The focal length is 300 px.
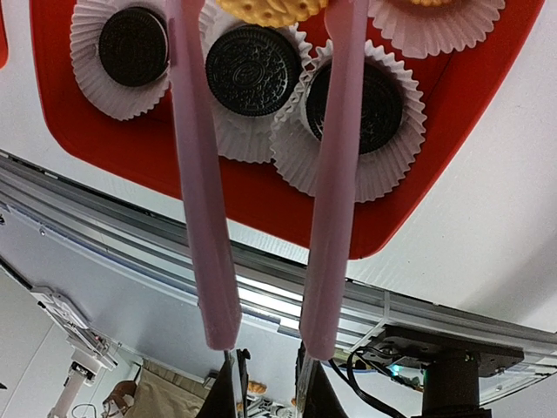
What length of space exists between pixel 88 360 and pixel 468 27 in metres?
1.146

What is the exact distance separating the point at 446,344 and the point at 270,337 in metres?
0.195

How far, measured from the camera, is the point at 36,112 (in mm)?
203

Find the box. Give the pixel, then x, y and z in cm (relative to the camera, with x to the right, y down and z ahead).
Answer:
(262,205), at (-0.5, -0.2, 14.4)

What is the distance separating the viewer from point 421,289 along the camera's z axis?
224 mm

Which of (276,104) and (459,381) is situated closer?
(276,104)

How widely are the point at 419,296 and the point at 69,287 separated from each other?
0.557m

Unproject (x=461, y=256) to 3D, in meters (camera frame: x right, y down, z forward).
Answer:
(0.139, 0.034, 0.188)

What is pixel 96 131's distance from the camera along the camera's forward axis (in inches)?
5.78

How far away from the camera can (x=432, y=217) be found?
0.175 metres

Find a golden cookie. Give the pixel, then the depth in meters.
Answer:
(271, 10), 0.095 meters

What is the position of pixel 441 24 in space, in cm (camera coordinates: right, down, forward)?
(6.5, -7.1, 8.7)

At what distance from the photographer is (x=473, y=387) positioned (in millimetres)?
212

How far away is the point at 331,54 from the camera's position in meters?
0.110

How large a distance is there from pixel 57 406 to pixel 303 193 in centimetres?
111.5

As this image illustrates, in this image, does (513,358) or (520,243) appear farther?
(513,358)

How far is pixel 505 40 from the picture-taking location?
0.064 metres

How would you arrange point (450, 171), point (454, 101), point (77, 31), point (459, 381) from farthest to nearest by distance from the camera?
1. point (459, 381)
2. point (450, 171)
3. point (77, 31)
4. point (454, 101)

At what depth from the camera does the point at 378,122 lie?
129mm
